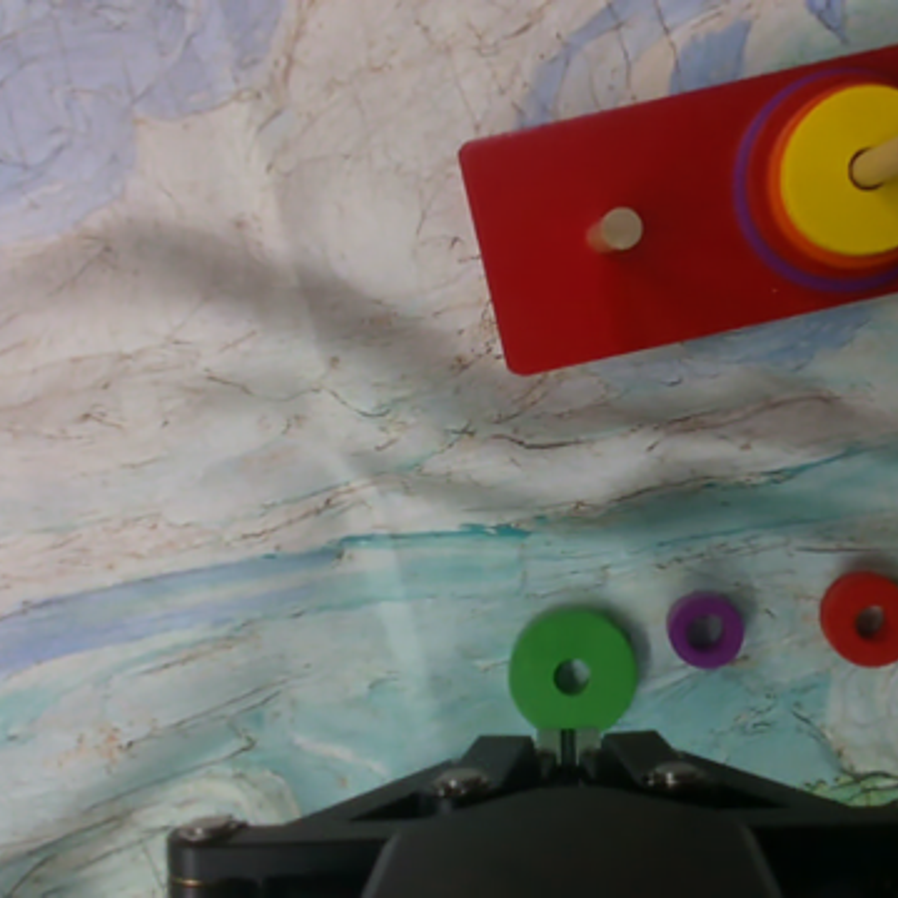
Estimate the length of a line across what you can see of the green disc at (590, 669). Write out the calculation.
Real size: about 3.3 cm
Edges: (510, 669), (637, 669)
Size in pixels = 637 - 510 = 127 px
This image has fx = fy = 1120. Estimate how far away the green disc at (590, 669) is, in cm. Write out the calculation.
Distance from the camera = focal length * real size / size in pixels = 1120 * 3.3 / 127 = 29.1 cm
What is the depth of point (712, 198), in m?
0.28
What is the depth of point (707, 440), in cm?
29.3
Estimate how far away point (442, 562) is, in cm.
29.4
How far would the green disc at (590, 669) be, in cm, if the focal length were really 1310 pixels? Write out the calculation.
Distance from the camera = focal length * real size / size in pixels = 1310 * 3.3 / 127 = 34.0 cm
